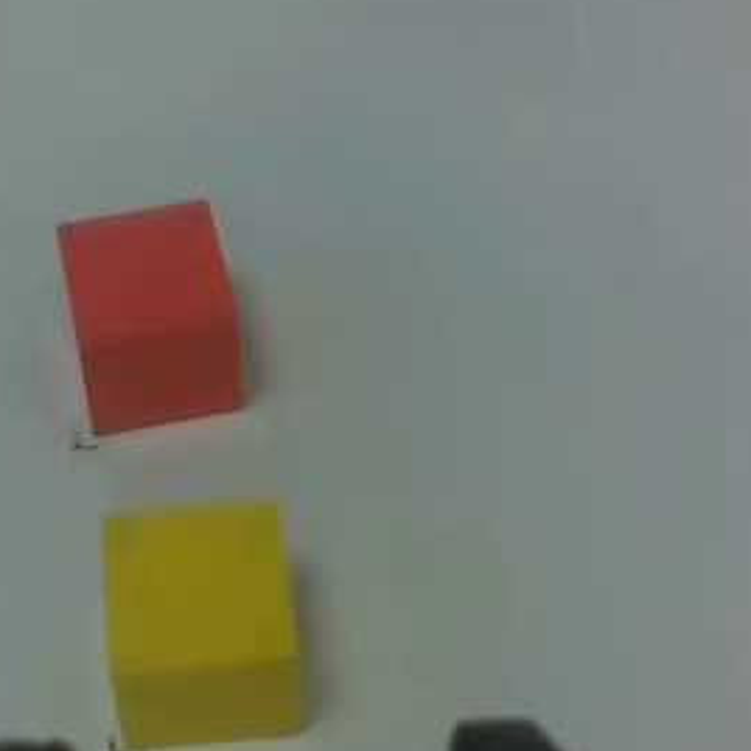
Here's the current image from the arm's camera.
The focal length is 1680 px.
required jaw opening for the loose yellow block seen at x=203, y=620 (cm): 4.0
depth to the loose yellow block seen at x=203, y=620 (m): 0.359
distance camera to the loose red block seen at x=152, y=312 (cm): 41.3
